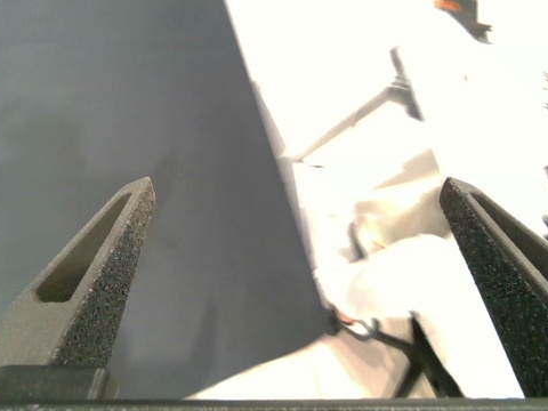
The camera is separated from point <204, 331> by 0.36 metres.
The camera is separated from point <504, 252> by 0.09 metres.
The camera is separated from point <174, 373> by 0.34 metres.
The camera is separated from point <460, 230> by 0.11 metres.
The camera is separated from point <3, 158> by 0.32 metres.
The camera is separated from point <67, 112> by 0.35 metres.
